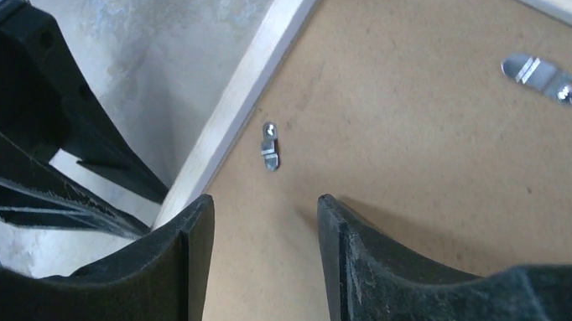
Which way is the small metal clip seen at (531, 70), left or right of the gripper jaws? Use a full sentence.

In this image, the small metal clip seen at (531, 70) sits on the gripper's right.

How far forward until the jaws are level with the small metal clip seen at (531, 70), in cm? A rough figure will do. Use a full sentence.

Along the gripper's pointing direction, the small metal clip seen at (531, 70) lies ahead of the fingertips by 1 cm.

